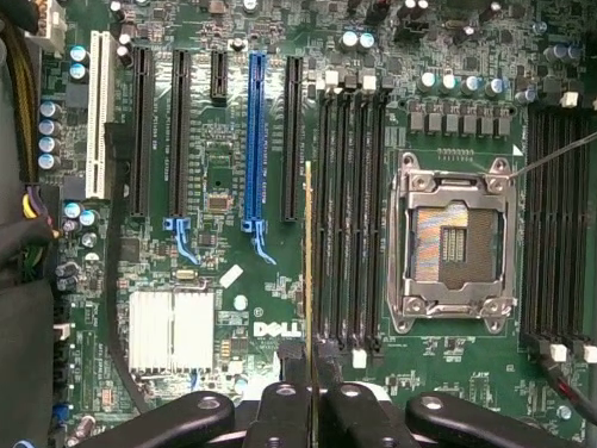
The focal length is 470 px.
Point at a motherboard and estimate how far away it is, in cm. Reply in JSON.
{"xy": [215, 79], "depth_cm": 25.0}
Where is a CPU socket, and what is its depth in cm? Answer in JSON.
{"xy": [451, 240], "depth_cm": 27.0}
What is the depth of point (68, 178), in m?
0.248
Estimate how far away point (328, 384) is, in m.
0.123
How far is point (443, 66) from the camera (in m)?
0.270
